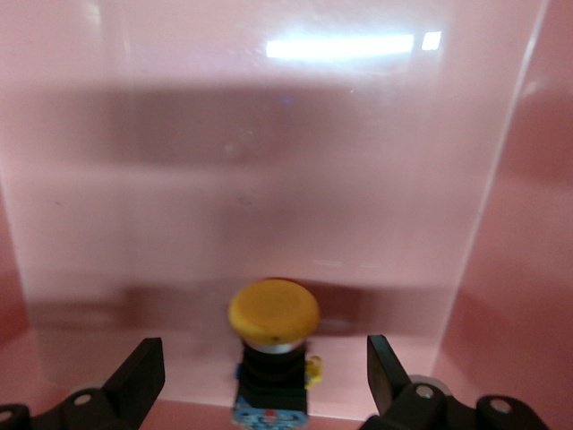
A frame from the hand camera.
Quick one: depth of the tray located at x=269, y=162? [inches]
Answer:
Around 5.9 in.
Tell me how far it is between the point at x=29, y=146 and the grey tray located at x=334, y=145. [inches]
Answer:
Grey tray not visible.
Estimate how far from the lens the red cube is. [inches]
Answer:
Not found.
